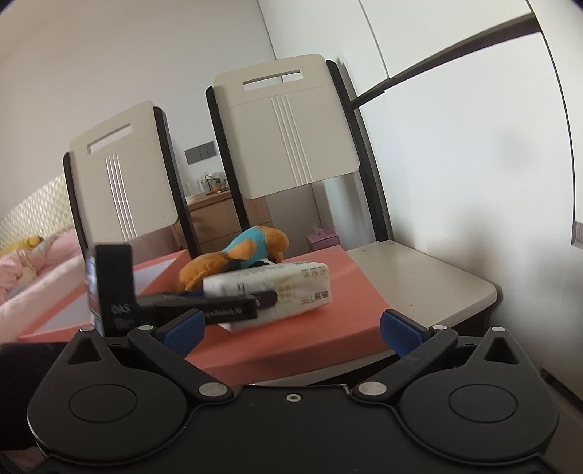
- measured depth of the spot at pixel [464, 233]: 37.0 cm
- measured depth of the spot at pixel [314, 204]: 152.7 cm
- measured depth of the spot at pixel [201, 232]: 105.0 cm
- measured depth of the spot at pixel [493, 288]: 30.9 cm
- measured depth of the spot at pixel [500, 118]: 23.0 cm
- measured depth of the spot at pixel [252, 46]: 123.7 cm
